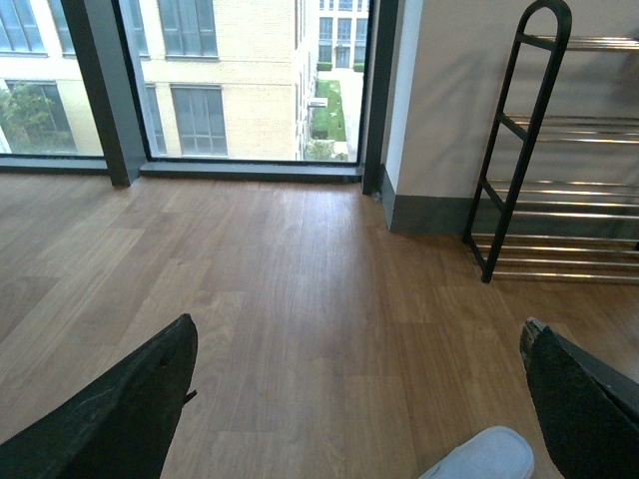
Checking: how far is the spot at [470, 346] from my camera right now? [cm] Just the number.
74.9
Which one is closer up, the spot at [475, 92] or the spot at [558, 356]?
spot at [558, 356]
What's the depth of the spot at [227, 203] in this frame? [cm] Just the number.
125.4
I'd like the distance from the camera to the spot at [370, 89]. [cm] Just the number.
118.8
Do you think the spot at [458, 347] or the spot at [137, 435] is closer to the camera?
spot at [137, 435]
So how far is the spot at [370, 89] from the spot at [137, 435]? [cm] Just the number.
123.6
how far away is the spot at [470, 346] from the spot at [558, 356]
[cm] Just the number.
72.5
